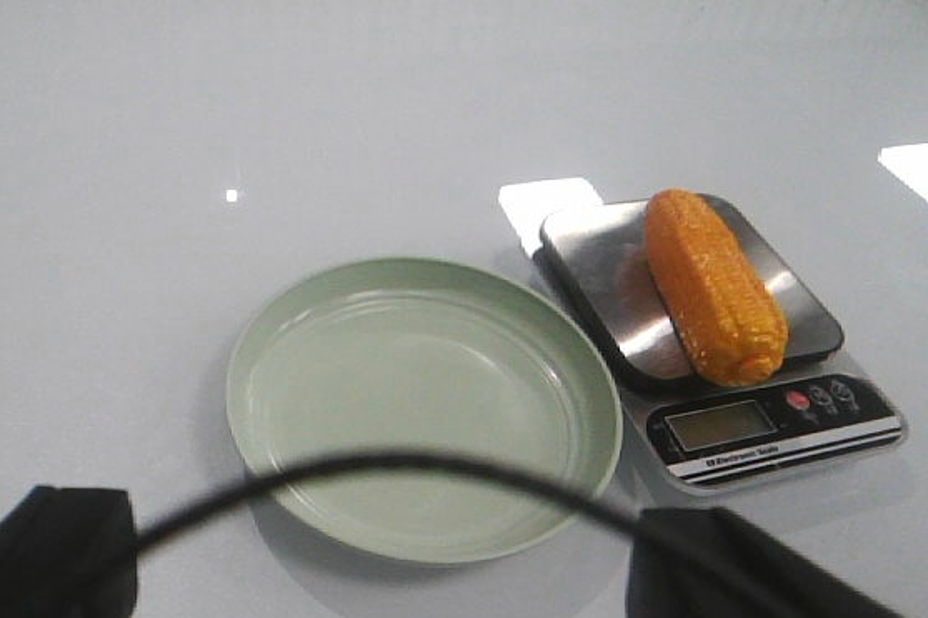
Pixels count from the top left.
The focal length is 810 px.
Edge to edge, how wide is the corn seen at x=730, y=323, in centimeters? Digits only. 4.7
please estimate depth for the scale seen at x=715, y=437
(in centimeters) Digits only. 41.1
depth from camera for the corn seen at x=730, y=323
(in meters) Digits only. 0.397
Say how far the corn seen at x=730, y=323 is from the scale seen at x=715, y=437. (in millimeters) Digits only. 58
